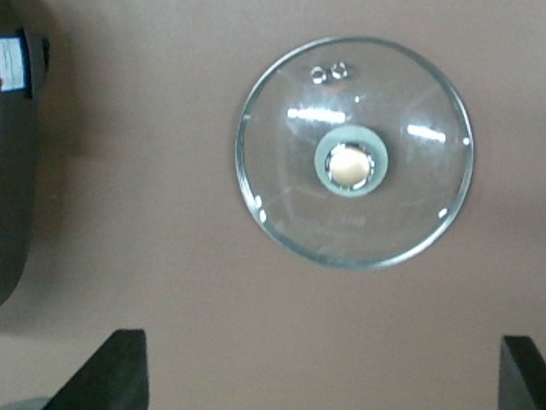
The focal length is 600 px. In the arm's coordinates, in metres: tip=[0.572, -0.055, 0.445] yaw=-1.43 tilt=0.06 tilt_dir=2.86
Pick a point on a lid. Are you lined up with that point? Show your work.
Lid: at (354, 141)
Going straight down, the gripper lands at: (361, 148)
Gap right in the picture ~ -0.006 m
Gap up in the picture ~ 0.006 m
Picture right, in the arm's axes = (cos(yaw), sin(yaw)) = (cos(-1.43), sin(-1.43)) = (0.140, -0.990)
Picture up, in the arm's axes = (-sin(yaw), cos(yaw)) = (0.990, 0.140)
Move = gap right * picture right + gap up * picture up = -0.006 * (0.140, -0.990) + 0.006 * (0.990, 0.140) = (0.005, 0.007) m
Target = tip + move = (0.572, -0.055) + (0.005, 0.007) = (0.577, -0.048) m
Distance to move = sqrt(0.005**2 + 0.007**2) = 0.009 m
Lined up (within 0.02 m)? 0.009 < 0.02, so yes
